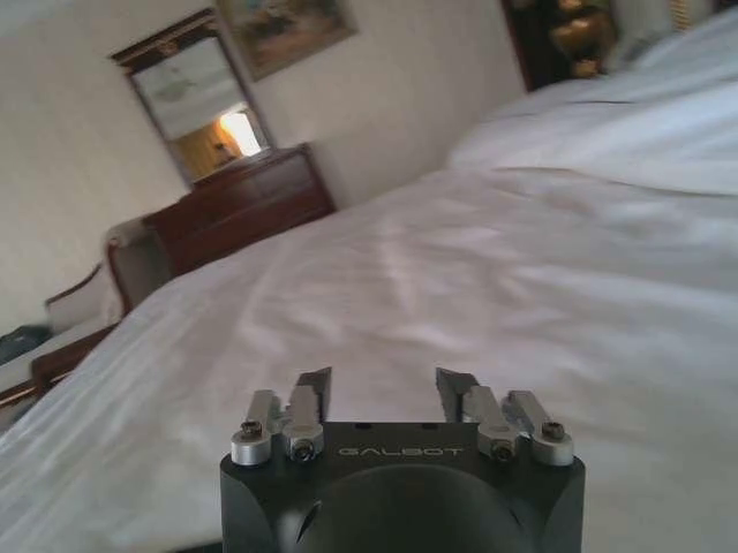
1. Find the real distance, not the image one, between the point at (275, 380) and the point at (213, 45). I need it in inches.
Somewhere around 116.2 in.
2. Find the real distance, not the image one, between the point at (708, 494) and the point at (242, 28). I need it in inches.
Somewhere around 128.3 in.
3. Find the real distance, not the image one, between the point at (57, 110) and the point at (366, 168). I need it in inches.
Somewhere around 80.7 in.
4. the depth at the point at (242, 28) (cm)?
It's roughly 283.5 cm from the lens.
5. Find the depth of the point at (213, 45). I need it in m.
Maybe 2.831 m.
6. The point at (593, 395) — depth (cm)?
Estimated at 29.9 cm.
